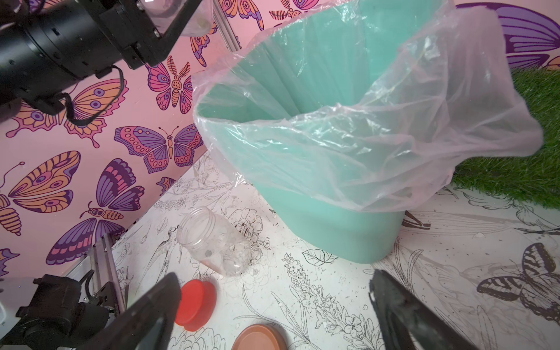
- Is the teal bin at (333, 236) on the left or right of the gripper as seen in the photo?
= right
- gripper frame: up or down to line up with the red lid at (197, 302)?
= down
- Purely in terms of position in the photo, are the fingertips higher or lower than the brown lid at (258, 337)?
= higher
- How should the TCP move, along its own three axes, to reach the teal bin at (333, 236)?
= right by 73 mm, down by 95 mm, forward by 129 mm
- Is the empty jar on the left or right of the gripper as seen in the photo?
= left
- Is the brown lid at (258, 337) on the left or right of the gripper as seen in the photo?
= left
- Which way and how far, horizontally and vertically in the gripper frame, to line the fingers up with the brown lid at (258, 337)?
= left by 24 mm, down by 225 mm
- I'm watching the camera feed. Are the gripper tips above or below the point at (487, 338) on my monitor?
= above
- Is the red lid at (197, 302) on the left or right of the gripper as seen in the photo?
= left
